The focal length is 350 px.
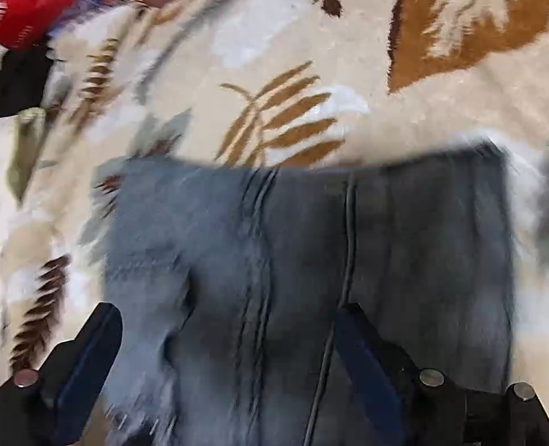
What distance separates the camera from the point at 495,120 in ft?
0.50

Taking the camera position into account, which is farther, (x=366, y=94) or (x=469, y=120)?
(x=366, y=94)

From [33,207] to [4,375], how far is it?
9.72 inches

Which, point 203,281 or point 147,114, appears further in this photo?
point 147,114

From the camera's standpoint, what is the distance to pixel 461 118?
162mm

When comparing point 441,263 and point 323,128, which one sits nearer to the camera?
point 441,263

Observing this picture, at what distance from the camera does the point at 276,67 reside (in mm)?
246

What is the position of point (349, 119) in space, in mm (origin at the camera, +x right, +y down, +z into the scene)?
(46, -61, 201)

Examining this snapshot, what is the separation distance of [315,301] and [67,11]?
2.078 feet

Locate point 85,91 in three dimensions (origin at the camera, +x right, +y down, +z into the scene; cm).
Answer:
(-25.2, -18.0, 40.2)

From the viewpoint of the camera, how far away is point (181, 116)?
0.29m

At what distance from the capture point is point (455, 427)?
0.195ft

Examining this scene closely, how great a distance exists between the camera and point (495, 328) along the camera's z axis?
0.393ft

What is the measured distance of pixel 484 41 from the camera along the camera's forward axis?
6.36 inches

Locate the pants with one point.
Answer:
(304, 256)

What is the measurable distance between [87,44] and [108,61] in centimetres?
8.9

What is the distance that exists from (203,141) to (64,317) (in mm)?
227

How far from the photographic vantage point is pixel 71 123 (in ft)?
1.28
